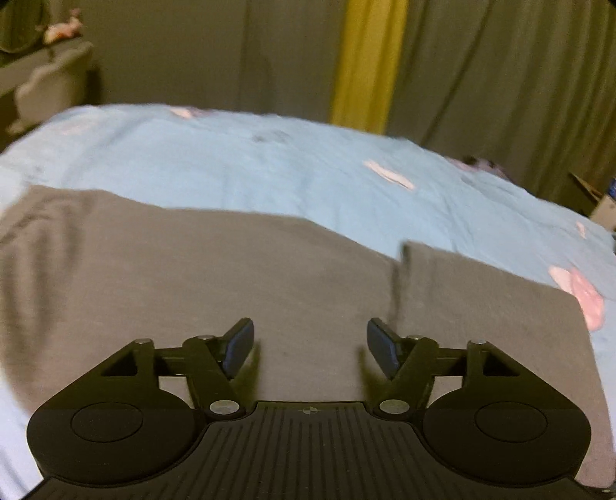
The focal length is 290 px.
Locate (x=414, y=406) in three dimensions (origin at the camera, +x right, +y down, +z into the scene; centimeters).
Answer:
(2.6, 3.7, 6.2)

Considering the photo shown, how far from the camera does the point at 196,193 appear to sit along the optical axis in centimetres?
30.4

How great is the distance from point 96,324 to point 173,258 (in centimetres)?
9.3

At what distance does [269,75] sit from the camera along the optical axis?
1.083 meters

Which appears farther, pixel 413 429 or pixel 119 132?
pixel 119 132

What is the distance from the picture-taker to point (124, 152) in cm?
35.3

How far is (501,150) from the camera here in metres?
1.090

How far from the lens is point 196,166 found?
34.2 centimetres

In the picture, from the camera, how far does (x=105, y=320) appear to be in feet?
0.601

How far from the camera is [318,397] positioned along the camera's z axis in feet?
0.586

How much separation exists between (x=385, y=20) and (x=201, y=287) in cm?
114.0

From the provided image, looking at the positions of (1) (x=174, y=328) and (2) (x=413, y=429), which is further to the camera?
(1) (x=174, y=328)

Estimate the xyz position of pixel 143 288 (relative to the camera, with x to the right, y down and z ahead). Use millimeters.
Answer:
(-140, 26, 210)

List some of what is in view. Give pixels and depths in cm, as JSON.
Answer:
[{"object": "yellow strip", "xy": [366, 65], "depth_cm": 93.2}, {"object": "light blue bedsheet", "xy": [269, 169], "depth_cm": 35.8}]

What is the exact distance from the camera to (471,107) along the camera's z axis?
1.004m

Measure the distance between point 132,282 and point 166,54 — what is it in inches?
56.00

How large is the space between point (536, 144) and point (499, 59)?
46.0 cm

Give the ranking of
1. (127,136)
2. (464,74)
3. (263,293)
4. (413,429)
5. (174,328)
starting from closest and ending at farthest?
(413,429) → (174,328) → (263,293) → (127,136) → (464,74)
